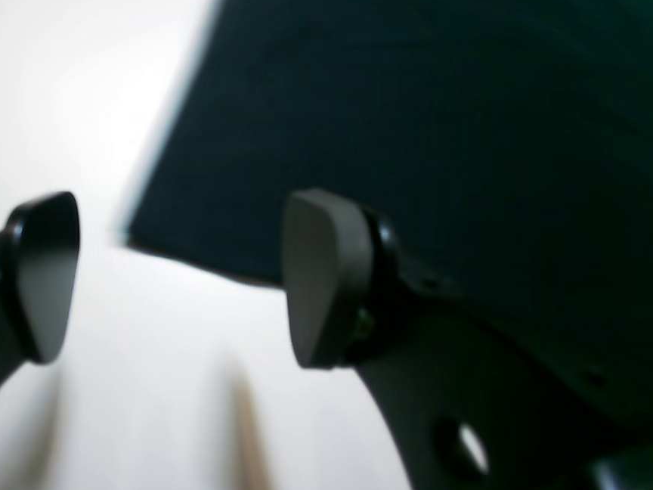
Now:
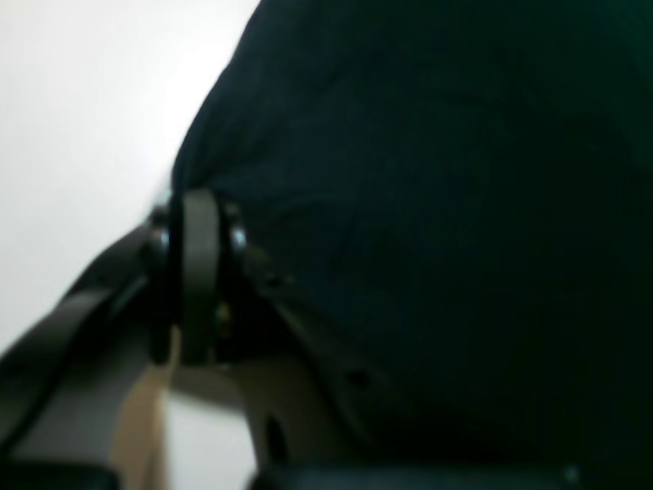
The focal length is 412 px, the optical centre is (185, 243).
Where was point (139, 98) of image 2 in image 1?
[79, 177]
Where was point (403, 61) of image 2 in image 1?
[309, 96]
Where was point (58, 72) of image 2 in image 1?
[9, 170]
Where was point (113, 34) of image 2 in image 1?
[51, 130]
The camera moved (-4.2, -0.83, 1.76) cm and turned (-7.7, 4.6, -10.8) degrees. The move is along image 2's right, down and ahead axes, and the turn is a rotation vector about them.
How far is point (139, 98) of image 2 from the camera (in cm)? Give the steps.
In image 1: (79, 177)
Lens distortion: small
Corrected for the turn = (79, 177) rotated by (7.7, -4.6, 10.8) degrees = (59, 93)
Disparity in x = 59 - 139 = -80 px
Pixels from centre = 59 - 185 = -126 px
Depth = (focal length * move right - pixels from centre * move ahead) / disparity = (412 * (-4.2) - (-126) * 1.76) / (-80) = (-1730.4 - (-221.76)) / (-80) = -1508.64 / (-80) = 18.9 cm
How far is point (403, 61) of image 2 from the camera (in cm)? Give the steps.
In image 1: (309, 96)
Lens distortion: small
Corrected for the turn = (309, 96) rotated by (7.7, -4.6, 10.8) degrees = (311, 59)
Disparity in x = 311 - 403 = -92 px
Pixels from centre = 311 - 185 = 126 px
Depth = (focal length * move right - pixels from centre * move ahead) / disparity = (412 * (-4.2) - 126 * 1.76) / (-92) = (-1730.4 - 221.76) / (-92) = -1952.16 / (-92) = 21.2 cm
